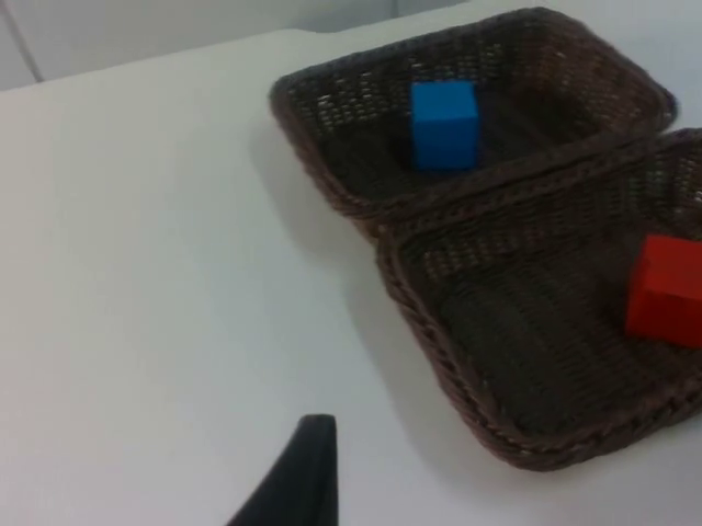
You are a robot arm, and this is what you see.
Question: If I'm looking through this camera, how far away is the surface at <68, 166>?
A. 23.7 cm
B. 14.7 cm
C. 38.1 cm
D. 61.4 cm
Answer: D

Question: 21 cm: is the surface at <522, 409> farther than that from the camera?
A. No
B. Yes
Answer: B

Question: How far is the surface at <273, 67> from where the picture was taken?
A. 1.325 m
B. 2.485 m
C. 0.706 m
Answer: C

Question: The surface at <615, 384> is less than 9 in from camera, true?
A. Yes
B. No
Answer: B

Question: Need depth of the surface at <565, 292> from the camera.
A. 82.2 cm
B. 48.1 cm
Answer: B

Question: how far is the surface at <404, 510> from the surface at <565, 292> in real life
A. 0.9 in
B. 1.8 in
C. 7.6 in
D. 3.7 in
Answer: C

